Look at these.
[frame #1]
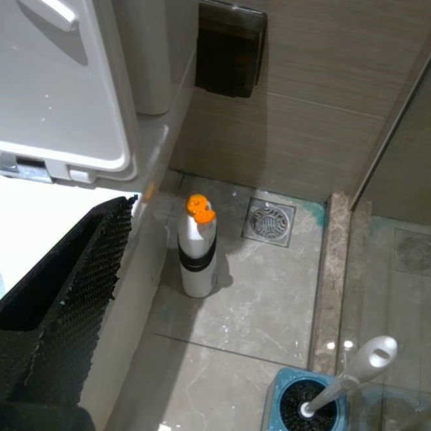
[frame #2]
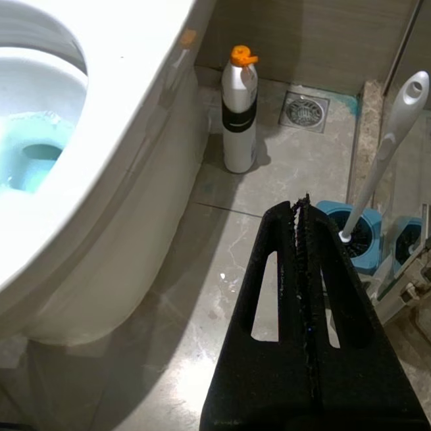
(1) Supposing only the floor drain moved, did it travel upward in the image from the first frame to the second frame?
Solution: yes
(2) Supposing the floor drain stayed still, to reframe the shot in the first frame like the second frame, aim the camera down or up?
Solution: down
